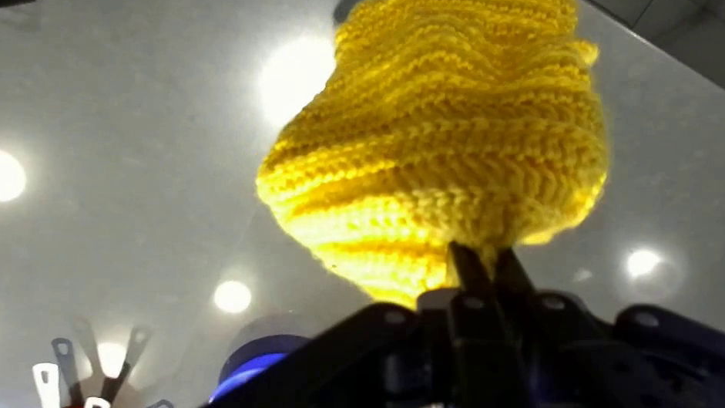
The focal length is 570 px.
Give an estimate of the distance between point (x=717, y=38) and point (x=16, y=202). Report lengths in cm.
150.6 centimetres
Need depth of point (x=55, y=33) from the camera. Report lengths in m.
0.446 metres
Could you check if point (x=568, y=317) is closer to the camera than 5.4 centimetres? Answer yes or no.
No
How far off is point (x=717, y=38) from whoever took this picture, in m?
1.365 metres
